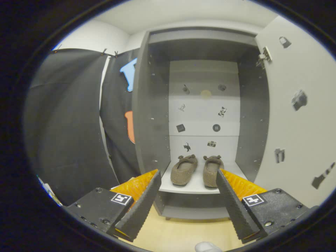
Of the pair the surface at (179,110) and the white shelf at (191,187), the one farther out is the surface at (179,110).
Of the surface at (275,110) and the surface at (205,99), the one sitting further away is the surface at (205,99).
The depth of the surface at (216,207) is 14 inches.
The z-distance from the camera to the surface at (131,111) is 37 inches.
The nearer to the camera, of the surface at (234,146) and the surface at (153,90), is the surface at (153,90).
